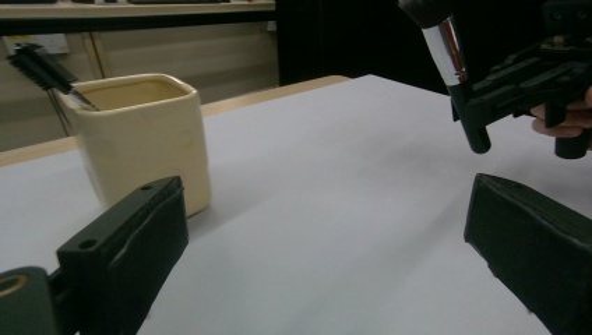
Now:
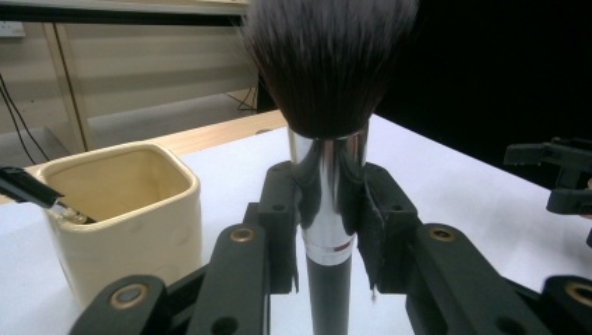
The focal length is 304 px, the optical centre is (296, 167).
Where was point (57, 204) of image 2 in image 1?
[75, 94]
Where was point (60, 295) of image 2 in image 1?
[94, 212]
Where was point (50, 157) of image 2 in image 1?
hidden
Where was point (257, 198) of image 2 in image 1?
[267, 144]
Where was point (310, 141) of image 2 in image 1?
moved
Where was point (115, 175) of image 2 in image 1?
[130, 103]
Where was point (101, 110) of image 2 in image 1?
hidden
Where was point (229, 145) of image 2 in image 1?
[243, 109]
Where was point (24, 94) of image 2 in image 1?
hidden
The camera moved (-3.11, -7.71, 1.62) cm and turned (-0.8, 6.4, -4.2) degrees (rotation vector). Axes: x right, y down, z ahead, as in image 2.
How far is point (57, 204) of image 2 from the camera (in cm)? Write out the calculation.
Same point in image 1: (75, 94)
Lens distortion: small
Without the rotation = (75, 94) rotated by (0.8, -6.4, 4.2) degrees = (24, 63)
Parallax in y = 63 - 204 = -141 px
Pixels from centre = 63 - 167 = -104 px
Depth = (focal length * move down - pixels from centre * move ahead) / parallax = (304 * (-7.71) - (-104) * 1.62) / (-141) = (-2343.84 - (-168.48)) / (-141) = -2175.36 / (-141) = 15.4 cm
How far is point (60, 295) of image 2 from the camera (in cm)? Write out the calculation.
Same point in image 1: (94, 212)
Lens distortion: small
Without the rotation = (94, 212) rotated by (0.8, -6.4, 4.2) degrees = (38, 194)
Parallax in y = 194 - 295 = -101 px
Pixels from centre = 194 - 167 = 27 px
Depth = (focal length * move down - pixels from centre * move ahead) / parallax = (304 * (-7.71) - 27 * 1.62) / (-101) = (-2343.84 - 43.74) / (-101) = -2387.58 / (-101) = 23.6 cm
